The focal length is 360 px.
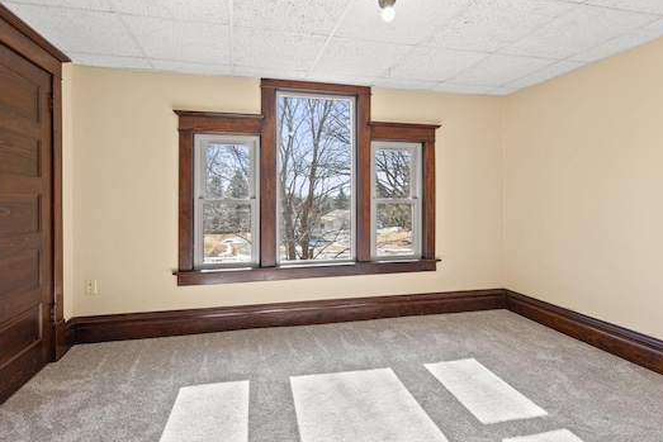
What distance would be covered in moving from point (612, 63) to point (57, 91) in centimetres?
449

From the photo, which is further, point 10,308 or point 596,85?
point 596,85

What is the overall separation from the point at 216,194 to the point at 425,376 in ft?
7.86

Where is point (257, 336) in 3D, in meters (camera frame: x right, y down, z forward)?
(-0.68, 1.04, 3.26)

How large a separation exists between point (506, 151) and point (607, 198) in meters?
1.27

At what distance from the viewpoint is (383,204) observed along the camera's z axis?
3.92 metres

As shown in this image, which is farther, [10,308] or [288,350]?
[288,350]

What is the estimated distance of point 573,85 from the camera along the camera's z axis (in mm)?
3323

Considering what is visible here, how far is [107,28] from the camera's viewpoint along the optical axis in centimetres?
231

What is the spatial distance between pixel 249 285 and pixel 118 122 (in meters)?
1.90

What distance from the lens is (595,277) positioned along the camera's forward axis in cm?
325

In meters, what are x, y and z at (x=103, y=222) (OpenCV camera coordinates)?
(-2.04, 0.01, 3.08)

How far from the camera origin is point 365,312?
3760 mm

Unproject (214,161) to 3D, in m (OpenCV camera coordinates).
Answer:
(-1.15, -0.59, 3.41)

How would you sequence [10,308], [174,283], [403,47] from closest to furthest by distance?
[10,308]
[403,47]
[174,283]

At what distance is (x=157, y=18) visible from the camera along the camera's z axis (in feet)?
7.23

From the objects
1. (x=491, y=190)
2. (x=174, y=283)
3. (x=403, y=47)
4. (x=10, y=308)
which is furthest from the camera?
(x=491, y=190)

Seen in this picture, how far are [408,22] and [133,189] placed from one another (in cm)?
265

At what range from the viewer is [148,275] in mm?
3208

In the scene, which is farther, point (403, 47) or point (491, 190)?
point (491, 190)

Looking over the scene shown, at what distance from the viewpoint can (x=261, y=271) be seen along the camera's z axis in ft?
11.3

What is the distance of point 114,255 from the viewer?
3125 mm

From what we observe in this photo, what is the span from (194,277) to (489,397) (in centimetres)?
252
